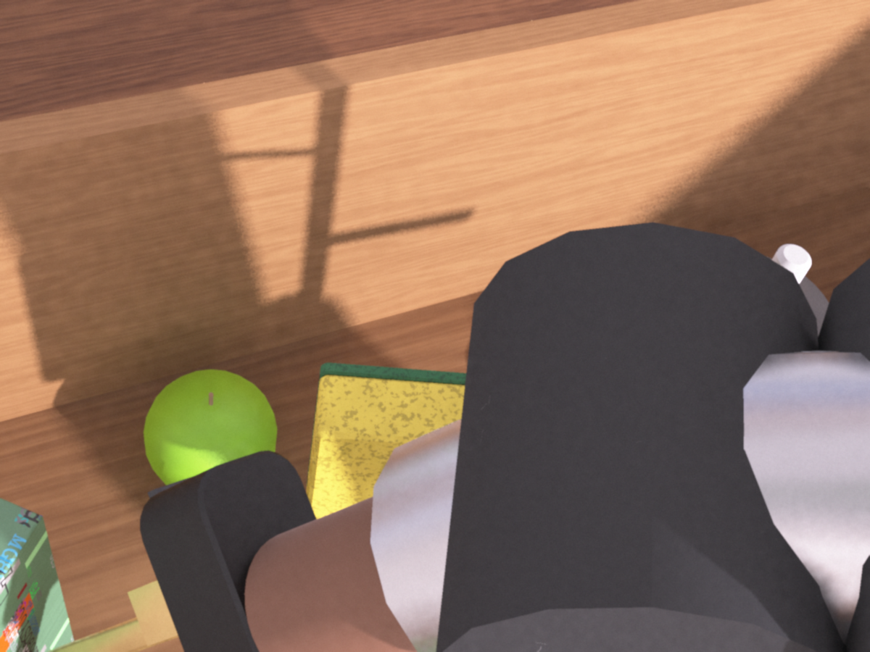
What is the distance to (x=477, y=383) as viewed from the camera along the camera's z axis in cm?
36.3

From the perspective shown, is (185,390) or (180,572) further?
(185,390)

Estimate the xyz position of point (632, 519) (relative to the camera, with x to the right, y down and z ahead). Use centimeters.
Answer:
(4.8, 4.7, 29.9)

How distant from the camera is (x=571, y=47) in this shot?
26.73 inches

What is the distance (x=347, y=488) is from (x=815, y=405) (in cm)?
29.2

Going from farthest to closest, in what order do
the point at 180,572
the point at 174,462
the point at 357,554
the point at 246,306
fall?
the point at 246,306
the point at 174,462
the point at 180,572
the point at 357,554

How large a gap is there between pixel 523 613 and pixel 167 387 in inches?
17.91

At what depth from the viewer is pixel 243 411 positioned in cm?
69.7

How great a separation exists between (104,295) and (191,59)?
1303 millimetres

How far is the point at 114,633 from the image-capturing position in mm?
495

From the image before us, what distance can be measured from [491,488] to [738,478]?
6.4cm

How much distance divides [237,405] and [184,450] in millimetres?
39

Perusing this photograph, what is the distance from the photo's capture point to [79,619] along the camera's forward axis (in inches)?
26.94

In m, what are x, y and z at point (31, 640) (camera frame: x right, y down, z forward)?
(-0.180, 0.141, 0.550)

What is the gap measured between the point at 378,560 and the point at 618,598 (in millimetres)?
103

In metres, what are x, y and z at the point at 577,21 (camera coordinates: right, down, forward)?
(0.079, -0.169, 0.684)

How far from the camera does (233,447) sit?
689 millimetres

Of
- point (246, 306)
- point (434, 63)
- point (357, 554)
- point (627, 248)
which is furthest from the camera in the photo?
point (246, 306)

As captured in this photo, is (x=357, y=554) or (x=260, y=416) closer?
(x=357, y=554)

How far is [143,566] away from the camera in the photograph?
70.7cm

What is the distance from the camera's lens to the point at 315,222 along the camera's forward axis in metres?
0.713

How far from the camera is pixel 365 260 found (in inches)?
30.16
